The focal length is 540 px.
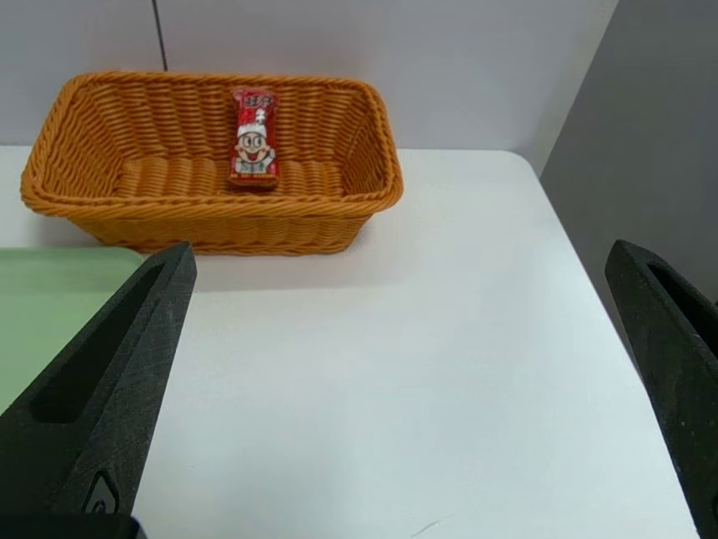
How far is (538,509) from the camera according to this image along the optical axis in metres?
0.362

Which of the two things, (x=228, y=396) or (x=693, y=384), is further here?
(x=228, y=396)

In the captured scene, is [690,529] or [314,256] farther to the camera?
[314,256]

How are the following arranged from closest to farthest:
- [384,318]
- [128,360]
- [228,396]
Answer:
[128,360], [228,396], [384,318]

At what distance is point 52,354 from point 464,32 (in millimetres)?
460

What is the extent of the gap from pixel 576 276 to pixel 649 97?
317 mm

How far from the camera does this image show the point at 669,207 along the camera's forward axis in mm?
789

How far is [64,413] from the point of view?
0.079 m

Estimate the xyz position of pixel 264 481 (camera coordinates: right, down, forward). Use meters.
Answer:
(-0.063, 0.142, 0.357)

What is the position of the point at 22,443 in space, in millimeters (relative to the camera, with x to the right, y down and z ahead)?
(-43, 22, 68)

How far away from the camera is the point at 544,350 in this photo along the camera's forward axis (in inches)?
17.76

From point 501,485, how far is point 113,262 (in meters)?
0.358

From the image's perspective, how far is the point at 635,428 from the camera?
1.348 ft

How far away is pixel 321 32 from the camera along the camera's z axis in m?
0.509

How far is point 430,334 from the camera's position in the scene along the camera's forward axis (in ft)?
1.481

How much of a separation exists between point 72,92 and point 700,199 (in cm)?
79.9

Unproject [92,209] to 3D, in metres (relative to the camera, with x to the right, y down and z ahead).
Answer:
(-0.193, -0.044, 0.389)

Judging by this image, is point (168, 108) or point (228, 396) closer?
point (228, 396)

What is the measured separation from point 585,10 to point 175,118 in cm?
41.2

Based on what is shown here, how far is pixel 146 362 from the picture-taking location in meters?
0.091

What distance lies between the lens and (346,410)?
15.66 inches

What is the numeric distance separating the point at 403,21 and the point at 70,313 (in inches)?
15.38

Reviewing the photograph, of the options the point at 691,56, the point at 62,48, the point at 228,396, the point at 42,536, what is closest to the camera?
the point at 42,536
